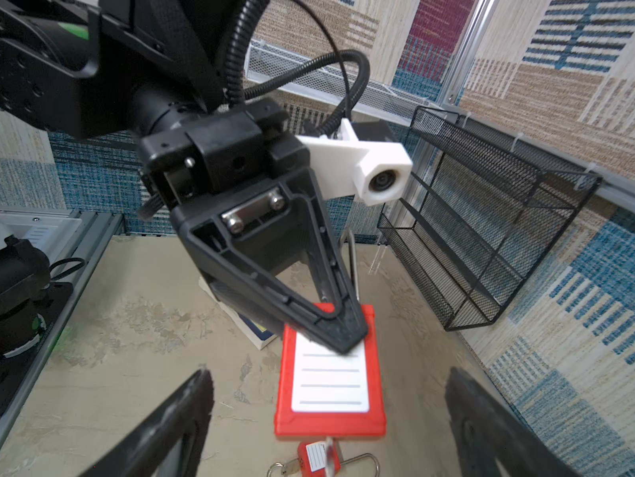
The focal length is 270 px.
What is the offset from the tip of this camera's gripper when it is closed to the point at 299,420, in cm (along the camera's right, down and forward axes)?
(-1.0, 0.9, -0.2)

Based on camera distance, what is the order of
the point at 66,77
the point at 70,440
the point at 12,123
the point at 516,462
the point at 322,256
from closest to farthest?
1. the point at 516,462
2. the point at 322,256
3. the point at 66,77
4. the point at 70,440
5. the point at 12,123

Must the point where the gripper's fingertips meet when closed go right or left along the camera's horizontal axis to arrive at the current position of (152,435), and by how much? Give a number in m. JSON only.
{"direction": "left", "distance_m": 0.044}

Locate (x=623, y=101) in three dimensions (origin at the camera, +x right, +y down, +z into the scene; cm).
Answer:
(44.9, -18.8, 36.7)

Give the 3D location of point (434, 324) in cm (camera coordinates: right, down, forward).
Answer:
(27.1, 18.5, 60.7)

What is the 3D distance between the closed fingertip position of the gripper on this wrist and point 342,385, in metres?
0.007

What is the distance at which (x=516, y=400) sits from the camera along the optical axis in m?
0.495

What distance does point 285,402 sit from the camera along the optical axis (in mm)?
95

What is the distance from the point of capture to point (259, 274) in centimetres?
11.3

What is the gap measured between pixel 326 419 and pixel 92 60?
0.198 metres

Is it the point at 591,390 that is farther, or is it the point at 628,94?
the point at 591,390

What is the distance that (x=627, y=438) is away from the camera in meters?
0.359

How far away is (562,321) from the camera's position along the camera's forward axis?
17.26 inches

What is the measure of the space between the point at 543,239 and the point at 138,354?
660 mm

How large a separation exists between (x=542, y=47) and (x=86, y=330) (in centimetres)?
89.4

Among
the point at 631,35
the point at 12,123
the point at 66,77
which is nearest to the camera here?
the point at 66,77

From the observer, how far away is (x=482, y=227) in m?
0.566

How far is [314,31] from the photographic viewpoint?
0.537m

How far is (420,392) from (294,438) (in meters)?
0.458

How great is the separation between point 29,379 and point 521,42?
949 mm

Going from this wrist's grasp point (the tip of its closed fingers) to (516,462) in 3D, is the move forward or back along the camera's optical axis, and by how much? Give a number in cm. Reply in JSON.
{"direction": "back", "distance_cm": 3.5}

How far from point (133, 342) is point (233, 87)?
1.398 feet

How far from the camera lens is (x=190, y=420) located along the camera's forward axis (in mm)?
83

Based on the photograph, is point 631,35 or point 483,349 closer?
point 631,35

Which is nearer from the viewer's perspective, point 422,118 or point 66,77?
point 66,77

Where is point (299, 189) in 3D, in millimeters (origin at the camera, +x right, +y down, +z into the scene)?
(-8, -23, 135)

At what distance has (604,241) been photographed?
0.390m
